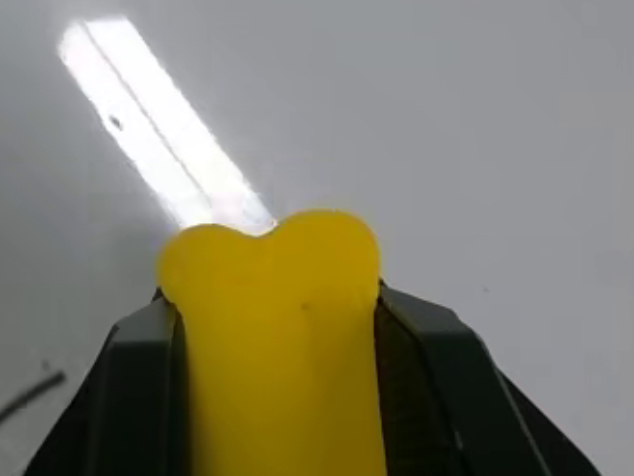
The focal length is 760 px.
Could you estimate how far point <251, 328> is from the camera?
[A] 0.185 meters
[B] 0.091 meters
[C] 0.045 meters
[B] 0.091 meters
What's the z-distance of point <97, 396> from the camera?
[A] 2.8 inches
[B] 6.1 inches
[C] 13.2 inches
[A] 2.8 inches
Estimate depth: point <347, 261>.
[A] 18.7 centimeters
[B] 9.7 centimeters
[B] 9.7 centimeters
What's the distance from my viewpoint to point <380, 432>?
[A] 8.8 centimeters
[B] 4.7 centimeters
[A] 8.8 centimeters
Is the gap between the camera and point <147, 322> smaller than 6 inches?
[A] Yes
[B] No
[A] Yes
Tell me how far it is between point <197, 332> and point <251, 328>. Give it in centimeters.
0.7 centimeters
